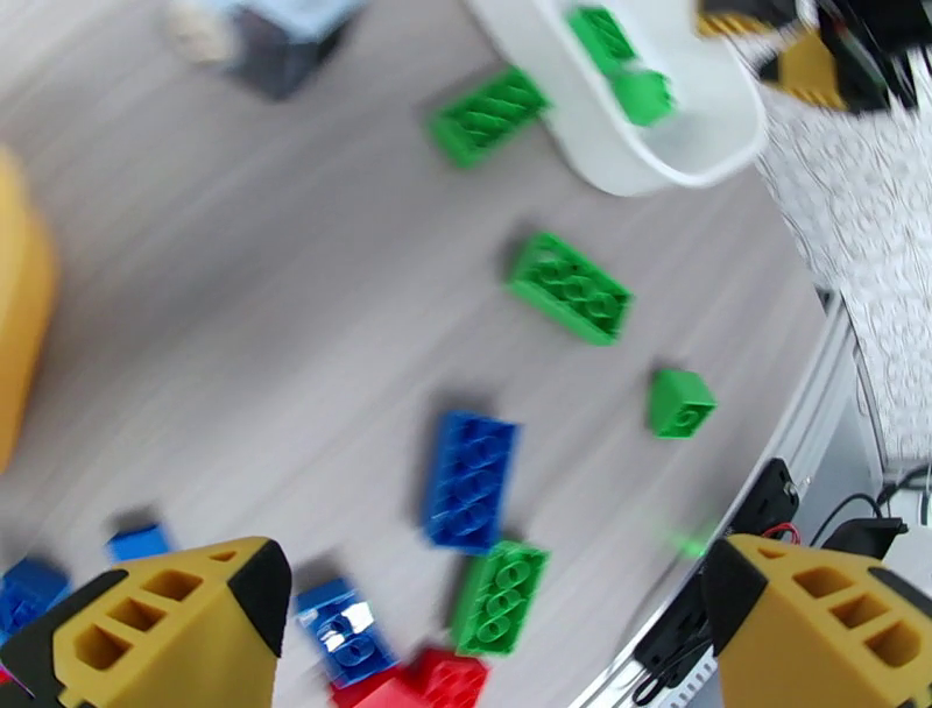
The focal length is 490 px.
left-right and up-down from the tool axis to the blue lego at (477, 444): Left 4 millimeters; down 56 millimeters
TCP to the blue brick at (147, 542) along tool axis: 43 millimeters
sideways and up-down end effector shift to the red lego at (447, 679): Left 19 millimeters; down 160 millimeters
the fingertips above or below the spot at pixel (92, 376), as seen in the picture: Below
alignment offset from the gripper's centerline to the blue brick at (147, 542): Left 146 millimeters; down 64 millimeters
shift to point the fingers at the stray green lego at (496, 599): Right 5 millimeters; down 128 millimeters
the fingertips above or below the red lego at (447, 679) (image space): Above
